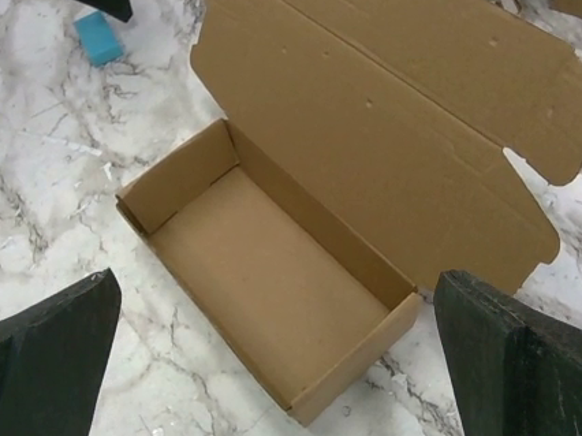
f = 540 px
### How far is the small blue block from my fingertips, in inches? Round it. Return JSON.
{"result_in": 17}

### How far to the left or right of where the gripper is pointing is the plain brown cardboard paper box at (372, 85), in inches? Round it. Return JSON. Count right as positive.
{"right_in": 2}

### How much further along its pointing direction must the tool tip go to reach the level of the plain brown cardboard paper box at (372, 85), in inches? Round it. Return JSON.
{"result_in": 6}

